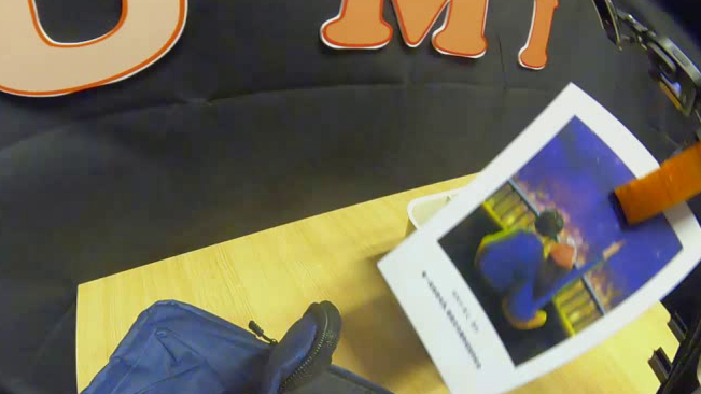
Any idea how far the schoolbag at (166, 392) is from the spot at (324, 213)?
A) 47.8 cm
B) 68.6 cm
A
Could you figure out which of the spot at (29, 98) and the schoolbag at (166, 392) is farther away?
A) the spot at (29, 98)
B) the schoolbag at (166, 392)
B
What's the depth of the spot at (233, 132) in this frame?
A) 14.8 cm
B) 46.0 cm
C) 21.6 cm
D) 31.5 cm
B
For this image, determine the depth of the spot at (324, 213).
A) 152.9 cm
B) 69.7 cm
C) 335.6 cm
B
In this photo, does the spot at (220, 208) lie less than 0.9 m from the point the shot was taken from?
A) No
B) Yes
B
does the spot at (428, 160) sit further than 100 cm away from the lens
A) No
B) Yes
A
